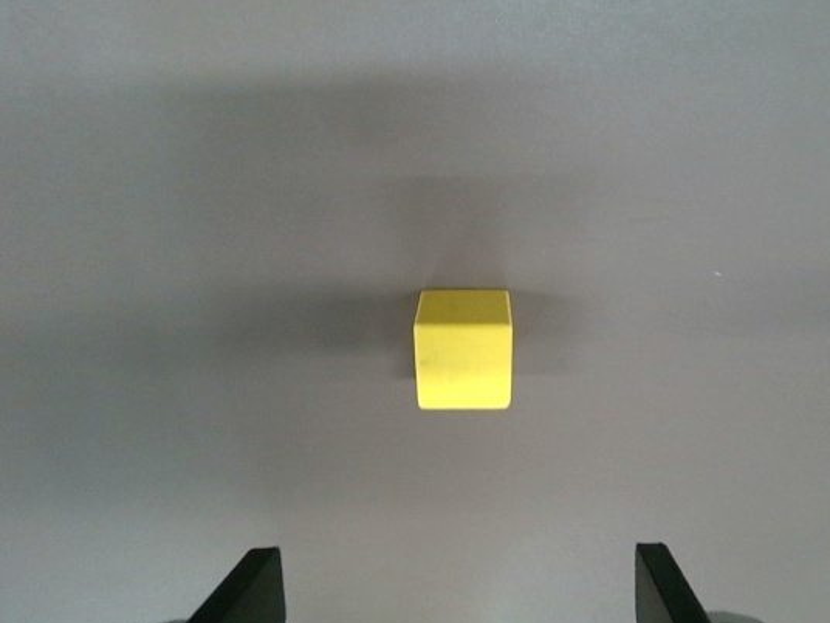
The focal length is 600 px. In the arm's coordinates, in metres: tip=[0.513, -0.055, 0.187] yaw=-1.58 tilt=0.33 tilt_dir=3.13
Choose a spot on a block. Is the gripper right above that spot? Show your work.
Block: at (463, 349)
Where the gripper would land: (474, 333)
Gap right in the image ≈ -0.006 m
Gap up in the image ≈ -0.008 m
Image right, in the arm's axes = (cos(yaw), sin(yaw)) = (cos(-1.58), sin(-1.58)) = (-0.009, -1.000)
Image up, in the arm's axes = (-sin(yaw), cos(yaw)) = (1.000, -0.009)
Move = gap right × image right + gap up × image up = -0.006 × (-0.009, -1.000) + (-0.008) × (1.000, -0.009) = (-0.008, 0.006) m
Goal = tip + move = (0.513, -0.055) + (-0.008, 0.006) = (0.505, -0.049) m
Length of the move = √((-0.008)² + 0.006²) = 0.010 m
Lined up (within 0.02 m)? 0.010 < 0.02, so yes
